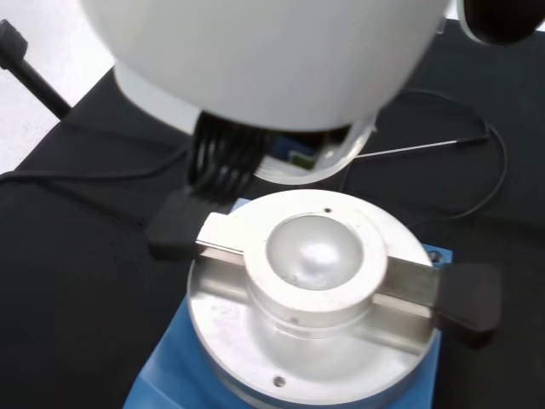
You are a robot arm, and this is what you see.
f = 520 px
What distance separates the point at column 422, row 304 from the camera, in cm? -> 26.3
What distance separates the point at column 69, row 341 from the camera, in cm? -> 37.7
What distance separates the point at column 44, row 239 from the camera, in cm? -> 44.1
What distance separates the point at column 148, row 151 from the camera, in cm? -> 51.3
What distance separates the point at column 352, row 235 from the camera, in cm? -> 28.9
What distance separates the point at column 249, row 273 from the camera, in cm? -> 26.8
